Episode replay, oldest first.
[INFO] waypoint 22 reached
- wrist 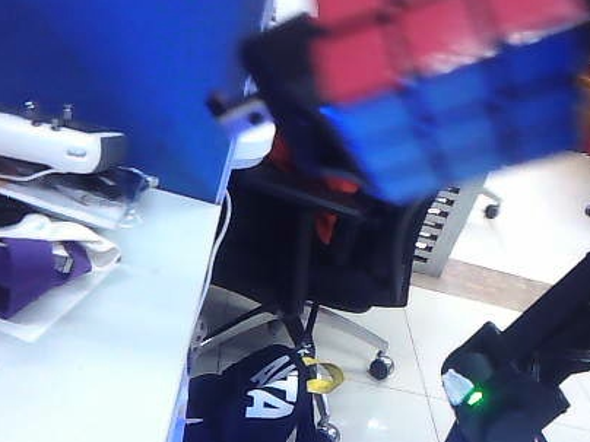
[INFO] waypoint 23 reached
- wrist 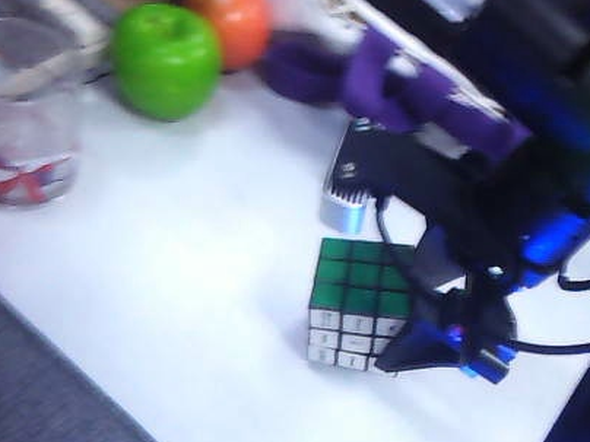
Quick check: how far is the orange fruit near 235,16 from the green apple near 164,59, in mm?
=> 89mm.
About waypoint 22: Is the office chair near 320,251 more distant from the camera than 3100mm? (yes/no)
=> No.
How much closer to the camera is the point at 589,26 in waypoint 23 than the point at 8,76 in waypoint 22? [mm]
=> 532mm.
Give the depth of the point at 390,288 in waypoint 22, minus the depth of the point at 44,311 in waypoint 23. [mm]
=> 1116mm.
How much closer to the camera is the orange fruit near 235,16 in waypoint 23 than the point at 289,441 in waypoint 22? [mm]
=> 639mm.
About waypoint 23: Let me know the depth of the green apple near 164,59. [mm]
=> 479mm.
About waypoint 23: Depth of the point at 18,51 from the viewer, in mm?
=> 431mm.
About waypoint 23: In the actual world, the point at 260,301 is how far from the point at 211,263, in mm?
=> 43mm.
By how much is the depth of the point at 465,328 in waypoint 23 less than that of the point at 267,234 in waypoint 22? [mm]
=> 1125mm.
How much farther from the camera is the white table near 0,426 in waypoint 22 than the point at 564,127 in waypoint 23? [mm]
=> 199mm.
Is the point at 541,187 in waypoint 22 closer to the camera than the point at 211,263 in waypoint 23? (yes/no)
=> No.
